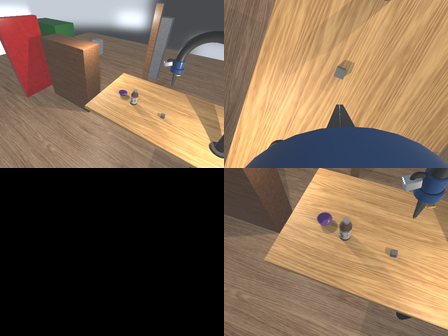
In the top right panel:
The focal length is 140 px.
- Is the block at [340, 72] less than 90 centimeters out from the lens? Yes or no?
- Yes.
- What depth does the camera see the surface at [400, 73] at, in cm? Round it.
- Around 41 centimeters.
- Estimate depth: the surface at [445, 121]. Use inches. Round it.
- Around 17 inches.
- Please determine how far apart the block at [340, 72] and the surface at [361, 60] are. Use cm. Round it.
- Around 7 centimeters.
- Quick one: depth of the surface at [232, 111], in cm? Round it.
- Around 145 centimeters.
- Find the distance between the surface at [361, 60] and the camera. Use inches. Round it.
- Around 16 inches.
